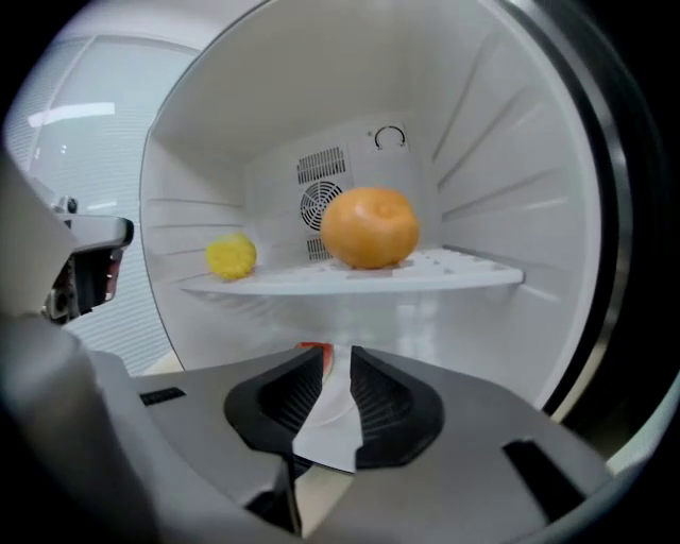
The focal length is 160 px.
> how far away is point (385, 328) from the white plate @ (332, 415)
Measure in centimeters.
That's roughly 16.2 cm.
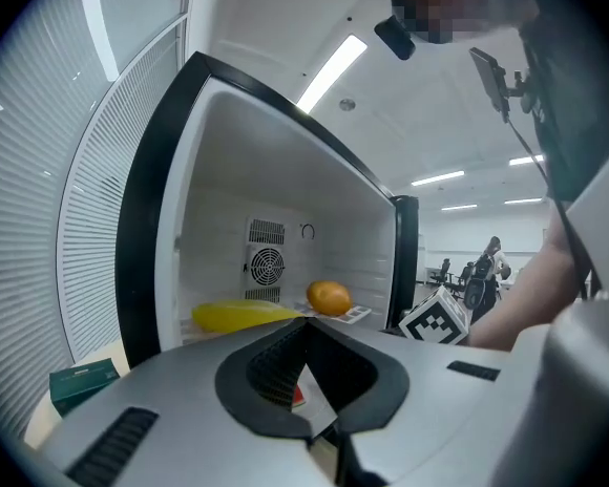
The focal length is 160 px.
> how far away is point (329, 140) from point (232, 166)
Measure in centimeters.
That's roughly 12.5 cm.
